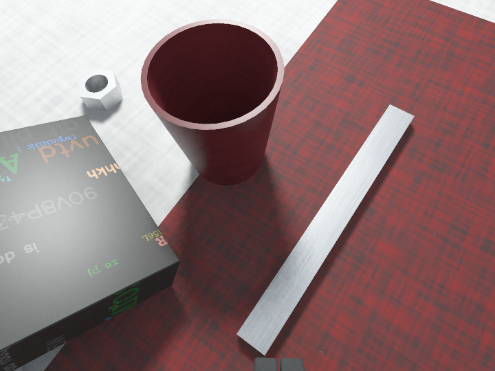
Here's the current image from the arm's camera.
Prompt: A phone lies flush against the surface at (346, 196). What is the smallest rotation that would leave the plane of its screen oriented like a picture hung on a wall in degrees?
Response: 90

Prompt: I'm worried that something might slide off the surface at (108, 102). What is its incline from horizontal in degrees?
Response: 90

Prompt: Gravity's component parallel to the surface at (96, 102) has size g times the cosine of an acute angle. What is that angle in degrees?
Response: 0

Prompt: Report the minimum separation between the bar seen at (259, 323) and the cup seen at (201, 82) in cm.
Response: 4.6

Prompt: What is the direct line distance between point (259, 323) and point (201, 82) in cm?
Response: 13.8

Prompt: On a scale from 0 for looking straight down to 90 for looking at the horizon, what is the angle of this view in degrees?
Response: 26

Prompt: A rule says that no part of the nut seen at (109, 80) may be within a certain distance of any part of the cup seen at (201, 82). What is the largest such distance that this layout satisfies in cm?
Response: 6.6

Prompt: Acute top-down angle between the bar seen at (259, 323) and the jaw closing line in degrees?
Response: 55

